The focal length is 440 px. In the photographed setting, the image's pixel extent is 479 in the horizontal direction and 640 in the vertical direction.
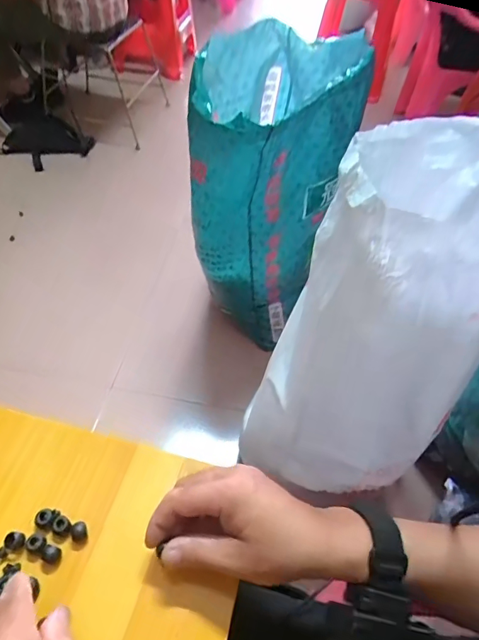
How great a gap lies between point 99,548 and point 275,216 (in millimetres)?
674

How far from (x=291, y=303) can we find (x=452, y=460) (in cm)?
46.6

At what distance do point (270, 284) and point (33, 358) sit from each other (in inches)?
25.07

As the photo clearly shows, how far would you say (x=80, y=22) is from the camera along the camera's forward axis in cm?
141.0

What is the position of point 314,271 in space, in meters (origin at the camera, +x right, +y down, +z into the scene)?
(0.082, -0.053, 0.478)

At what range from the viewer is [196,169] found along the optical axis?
2.520 feet

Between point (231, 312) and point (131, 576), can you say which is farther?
point (231, 312)

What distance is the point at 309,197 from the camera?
2.832 feet

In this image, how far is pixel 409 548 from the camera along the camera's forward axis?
0.324 meters

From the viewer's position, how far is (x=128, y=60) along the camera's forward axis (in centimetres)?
178.7

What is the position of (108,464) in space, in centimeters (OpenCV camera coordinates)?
(-12.0, 13.2, 40.0)

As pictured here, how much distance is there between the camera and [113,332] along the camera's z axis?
1.146 m

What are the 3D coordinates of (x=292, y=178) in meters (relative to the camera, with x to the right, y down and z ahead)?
(0.100, -0.264, 0.821)

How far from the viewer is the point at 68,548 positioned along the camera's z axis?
361 mm

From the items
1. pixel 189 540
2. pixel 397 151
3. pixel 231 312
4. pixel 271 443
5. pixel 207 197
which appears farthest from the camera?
pixel 231 312

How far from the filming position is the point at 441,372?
1.594 ft

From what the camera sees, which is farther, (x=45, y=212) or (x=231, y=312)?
(x=45, y=212)

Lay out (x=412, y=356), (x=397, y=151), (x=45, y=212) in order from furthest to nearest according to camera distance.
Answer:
1. (x=45, y=212)
2. (x=397, y=151)
3. (x=412, y=356)

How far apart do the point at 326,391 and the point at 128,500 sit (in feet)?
0.822

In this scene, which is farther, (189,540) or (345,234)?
(345,234)

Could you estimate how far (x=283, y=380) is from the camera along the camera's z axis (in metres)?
0.586

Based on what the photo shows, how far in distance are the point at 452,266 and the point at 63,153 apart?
156.8cm

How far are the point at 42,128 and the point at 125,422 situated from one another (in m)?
1.108
